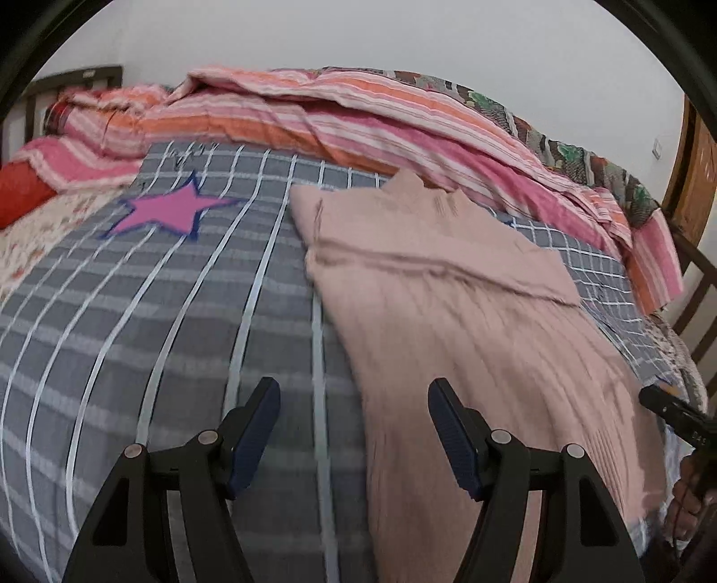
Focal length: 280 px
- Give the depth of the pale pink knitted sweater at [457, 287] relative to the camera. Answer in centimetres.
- 23.2 centimetres
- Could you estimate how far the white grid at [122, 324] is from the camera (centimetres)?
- 12.2 centimetres
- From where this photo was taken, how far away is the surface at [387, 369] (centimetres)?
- 14.5 centimetres
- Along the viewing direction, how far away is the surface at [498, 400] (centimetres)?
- 13.8 centimetres
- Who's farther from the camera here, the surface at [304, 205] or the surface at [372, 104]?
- The surface at [372, 104]
